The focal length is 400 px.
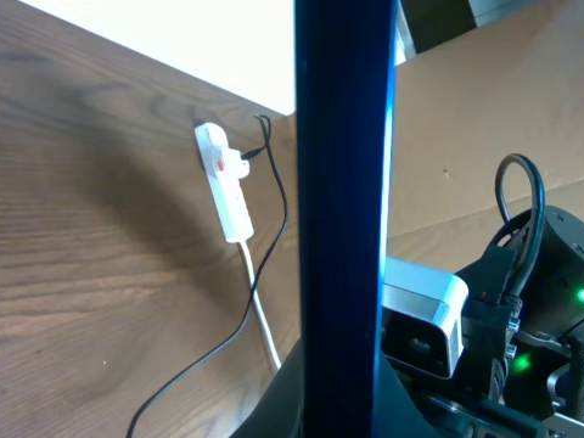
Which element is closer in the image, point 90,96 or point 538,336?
point 538,336

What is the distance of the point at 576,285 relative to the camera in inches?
7.46

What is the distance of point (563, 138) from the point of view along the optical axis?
810 mm

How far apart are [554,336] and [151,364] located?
1.352 ft

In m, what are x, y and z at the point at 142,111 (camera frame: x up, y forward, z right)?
(0.155, 0.591, -0.213)

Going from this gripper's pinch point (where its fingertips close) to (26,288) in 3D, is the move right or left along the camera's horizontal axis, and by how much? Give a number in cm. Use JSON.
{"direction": "left", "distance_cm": 24.4}

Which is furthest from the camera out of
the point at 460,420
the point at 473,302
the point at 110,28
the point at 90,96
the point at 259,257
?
the point at 259,257

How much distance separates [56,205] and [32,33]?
202 mm

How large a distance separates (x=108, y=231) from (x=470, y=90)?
816 millimetres

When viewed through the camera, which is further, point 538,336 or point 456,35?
point 456,35

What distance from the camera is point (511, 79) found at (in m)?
0.845

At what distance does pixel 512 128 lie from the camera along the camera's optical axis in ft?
2.808

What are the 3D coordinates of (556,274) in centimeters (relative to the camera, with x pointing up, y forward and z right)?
(-2.9, 19.3, 13.8)

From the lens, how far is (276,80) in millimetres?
907

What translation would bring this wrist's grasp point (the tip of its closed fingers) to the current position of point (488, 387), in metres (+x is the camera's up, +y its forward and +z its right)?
(-0.038, 0.065, 0.075)

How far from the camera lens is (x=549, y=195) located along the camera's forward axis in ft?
2.745

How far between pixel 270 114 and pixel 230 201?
421 mm

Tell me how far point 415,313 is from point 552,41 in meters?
0.942

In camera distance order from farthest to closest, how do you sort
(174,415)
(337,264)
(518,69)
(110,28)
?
1. (518,69)
2. (110,28)
3. (174,415)
4. (337,264)

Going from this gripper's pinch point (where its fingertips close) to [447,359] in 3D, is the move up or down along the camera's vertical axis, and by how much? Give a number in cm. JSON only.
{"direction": "down", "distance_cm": 1.8}

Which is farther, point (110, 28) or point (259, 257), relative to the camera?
point (259, 257)

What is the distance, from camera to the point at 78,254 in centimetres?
43.0

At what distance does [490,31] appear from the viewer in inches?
33.65

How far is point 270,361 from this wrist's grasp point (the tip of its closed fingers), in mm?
625

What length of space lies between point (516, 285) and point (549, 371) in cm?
12.0

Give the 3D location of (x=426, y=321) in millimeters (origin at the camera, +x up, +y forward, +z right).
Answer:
(-35, 133, 47)

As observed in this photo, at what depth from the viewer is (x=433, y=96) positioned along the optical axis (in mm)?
930
